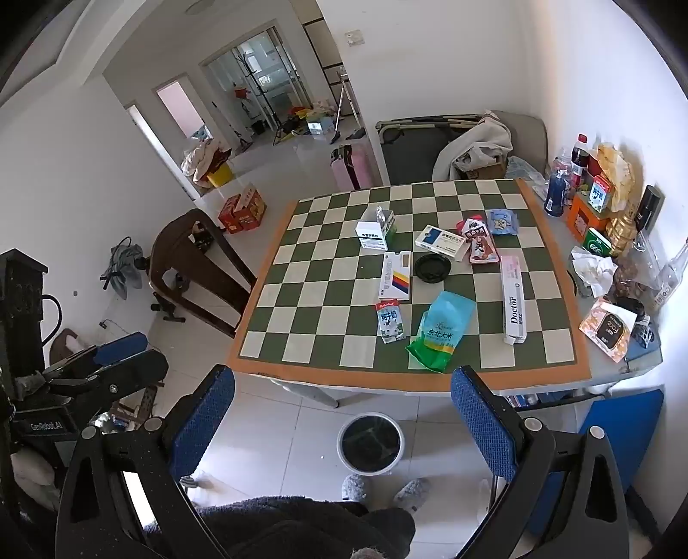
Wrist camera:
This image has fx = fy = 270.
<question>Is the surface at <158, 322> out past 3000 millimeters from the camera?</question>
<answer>no</answer>
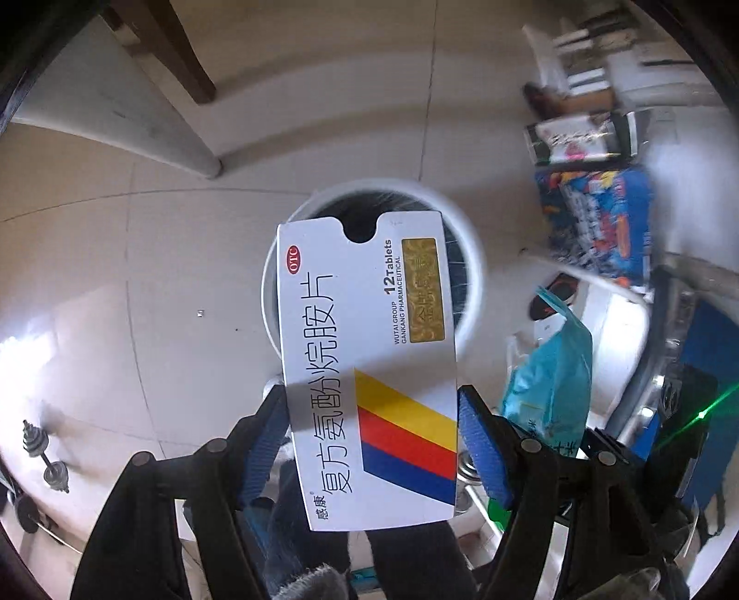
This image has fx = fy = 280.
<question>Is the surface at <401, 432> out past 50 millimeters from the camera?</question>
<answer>yes</answer>
